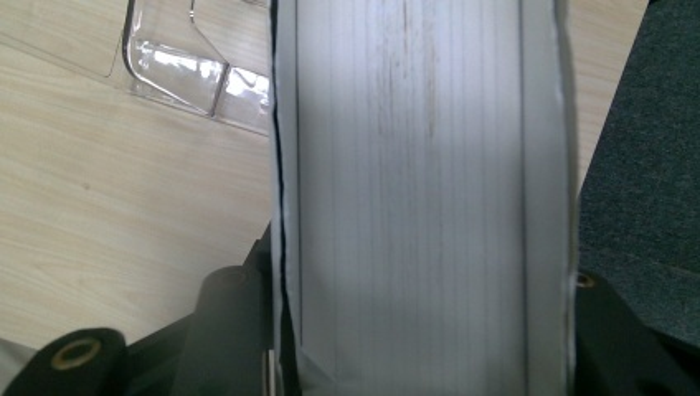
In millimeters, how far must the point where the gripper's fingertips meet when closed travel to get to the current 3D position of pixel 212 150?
228

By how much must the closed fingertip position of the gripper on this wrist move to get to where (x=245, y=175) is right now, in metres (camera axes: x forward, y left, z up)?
(0.187, 0.096, 0.025)

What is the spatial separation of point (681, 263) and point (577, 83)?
1023 mm

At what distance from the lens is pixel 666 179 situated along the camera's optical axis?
0.956 metres

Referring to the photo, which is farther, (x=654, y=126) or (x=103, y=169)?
(x=654, y=126)

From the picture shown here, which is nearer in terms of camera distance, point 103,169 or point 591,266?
point 103,169

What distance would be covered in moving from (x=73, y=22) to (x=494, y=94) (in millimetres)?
367

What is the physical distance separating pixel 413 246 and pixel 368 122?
0.023 metres

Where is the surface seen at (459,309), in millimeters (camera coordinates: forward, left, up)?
(64, -20, -20)

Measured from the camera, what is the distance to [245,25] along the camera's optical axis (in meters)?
0.292

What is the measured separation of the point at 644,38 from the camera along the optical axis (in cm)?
93.8

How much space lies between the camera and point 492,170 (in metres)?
0.062

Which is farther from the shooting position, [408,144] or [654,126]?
[654,126]

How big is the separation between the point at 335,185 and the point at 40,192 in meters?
0.355

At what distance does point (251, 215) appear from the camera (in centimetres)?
30.2

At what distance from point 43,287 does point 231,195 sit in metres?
0.185

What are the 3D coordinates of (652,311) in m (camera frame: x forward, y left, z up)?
(0.981, -0.835, -0.313)

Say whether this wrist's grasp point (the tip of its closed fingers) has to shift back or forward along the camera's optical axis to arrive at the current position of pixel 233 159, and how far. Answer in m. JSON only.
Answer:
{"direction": "forward", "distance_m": 0.187}

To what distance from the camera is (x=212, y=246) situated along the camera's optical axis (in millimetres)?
304

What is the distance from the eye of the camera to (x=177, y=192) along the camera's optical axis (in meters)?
0.302

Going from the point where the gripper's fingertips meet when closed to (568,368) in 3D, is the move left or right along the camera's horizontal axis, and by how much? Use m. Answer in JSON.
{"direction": "right", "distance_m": 0.027}

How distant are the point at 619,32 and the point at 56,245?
1.650 ft

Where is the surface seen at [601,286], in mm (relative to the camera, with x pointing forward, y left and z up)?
(71, -50, -18)

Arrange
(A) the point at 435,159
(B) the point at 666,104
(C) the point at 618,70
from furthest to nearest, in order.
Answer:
1. (B) the point at 666,104
2. (C) the point at 618,70
3. (A) the point at 435,159

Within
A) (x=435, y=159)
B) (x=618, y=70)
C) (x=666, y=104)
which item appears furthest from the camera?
(x=666, y=104)

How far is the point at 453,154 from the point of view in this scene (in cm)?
6.2

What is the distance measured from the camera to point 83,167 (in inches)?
11.89
